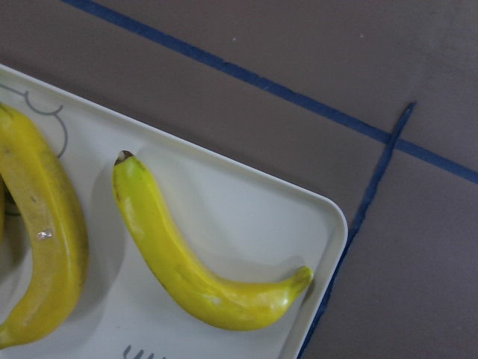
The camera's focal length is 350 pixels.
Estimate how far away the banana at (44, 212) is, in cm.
27.2
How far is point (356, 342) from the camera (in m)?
0.324
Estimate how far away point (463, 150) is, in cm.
32.1
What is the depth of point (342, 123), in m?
0.308
